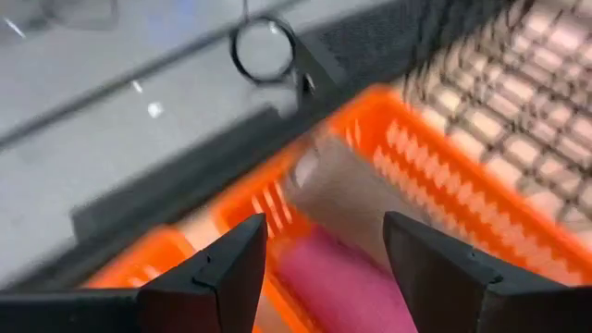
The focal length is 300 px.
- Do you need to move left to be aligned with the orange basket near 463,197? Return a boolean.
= False
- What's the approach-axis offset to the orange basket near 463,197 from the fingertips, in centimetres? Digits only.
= 4.9
